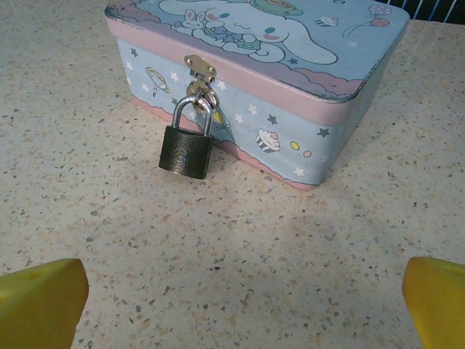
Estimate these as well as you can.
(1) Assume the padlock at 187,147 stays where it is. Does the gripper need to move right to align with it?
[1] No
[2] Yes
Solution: 1
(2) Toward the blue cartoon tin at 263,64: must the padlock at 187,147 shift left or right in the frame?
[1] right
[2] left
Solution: 1
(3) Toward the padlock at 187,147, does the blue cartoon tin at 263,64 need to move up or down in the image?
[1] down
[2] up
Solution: 1
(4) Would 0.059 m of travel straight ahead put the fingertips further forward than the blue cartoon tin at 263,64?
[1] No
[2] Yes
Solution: 1
